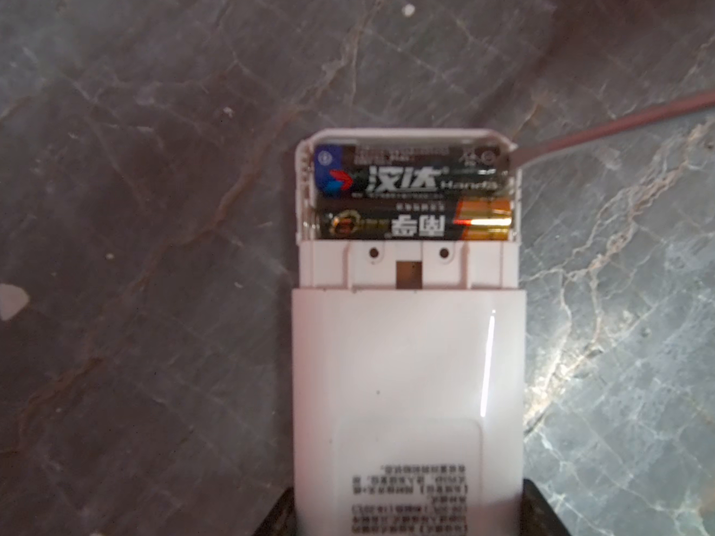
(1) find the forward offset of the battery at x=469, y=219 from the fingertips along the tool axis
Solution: 0.021 metres
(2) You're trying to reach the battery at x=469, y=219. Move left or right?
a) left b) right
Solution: b)
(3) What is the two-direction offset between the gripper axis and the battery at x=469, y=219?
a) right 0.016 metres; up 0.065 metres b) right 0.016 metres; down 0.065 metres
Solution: a)
